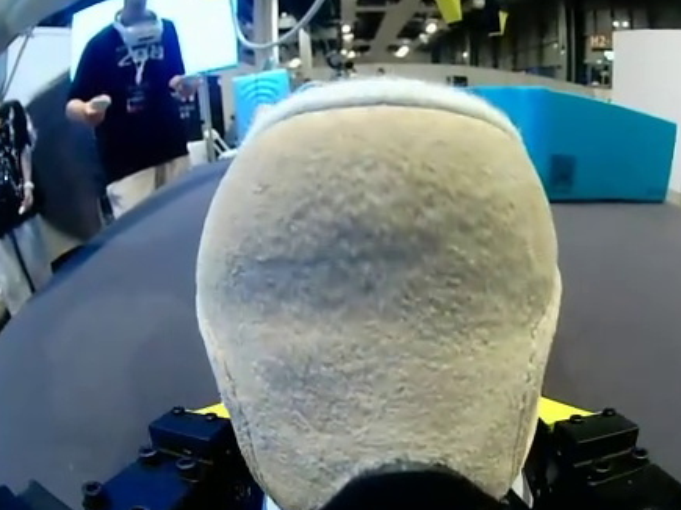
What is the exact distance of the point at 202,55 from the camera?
1.506 metres

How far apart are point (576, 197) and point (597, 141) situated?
0.271 ft

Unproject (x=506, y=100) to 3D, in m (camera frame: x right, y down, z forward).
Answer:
(0.213, -0.214, 0.369)

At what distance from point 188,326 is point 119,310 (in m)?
0.088

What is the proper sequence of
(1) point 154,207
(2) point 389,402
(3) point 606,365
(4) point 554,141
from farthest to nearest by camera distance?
(1) point 154,207 → (4) point 554,141 → (3) point 606,365 → (2) point 389,402

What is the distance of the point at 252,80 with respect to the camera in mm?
2818

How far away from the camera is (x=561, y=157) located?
31.8cm

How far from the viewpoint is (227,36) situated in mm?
1498

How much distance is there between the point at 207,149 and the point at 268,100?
4.329 ft

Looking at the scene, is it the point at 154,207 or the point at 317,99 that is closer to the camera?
the point at 317,99

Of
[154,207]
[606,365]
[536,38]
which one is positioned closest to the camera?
[606,365]

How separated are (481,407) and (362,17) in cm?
715.4

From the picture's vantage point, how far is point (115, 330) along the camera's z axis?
0.203 meters

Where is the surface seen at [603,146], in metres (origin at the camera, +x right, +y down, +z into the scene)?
(0.327, -0.150, 0.307)

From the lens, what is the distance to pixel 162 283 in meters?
0.258

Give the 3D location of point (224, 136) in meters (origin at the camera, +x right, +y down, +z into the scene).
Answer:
(-1.638, -1.621, 4.167)

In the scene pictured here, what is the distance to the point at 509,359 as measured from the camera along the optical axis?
0.050 m

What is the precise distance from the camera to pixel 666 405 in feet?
0.284

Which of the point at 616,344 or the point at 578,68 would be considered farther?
the point at 578,68

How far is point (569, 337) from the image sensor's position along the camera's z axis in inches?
5.78

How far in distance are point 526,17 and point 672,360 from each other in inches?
303.07

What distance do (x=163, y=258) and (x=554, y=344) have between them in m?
0.341

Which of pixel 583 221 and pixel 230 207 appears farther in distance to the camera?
pixel 583 221
